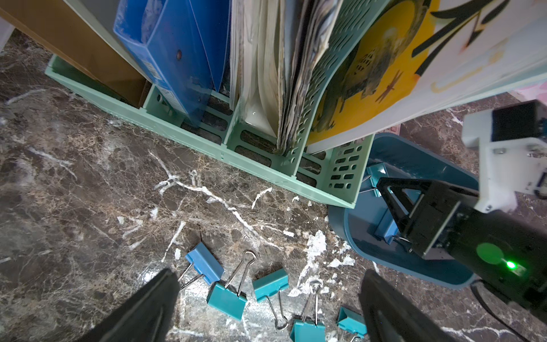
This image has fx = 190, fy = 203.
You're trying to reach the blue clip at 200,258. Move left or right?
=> Left.
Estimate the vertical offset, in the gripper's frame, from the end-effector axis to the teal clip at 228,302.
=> 179 mm down.
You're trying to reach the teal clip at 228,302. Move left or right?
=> Left.
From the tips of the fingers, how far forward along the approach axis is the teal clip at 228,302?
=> 94 mm.
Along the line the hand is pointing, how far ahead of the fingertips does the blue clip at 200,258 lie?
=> 111 mm.
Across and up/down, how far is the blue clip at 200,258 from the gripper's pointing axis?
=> 86 mm left and 118 mm down.
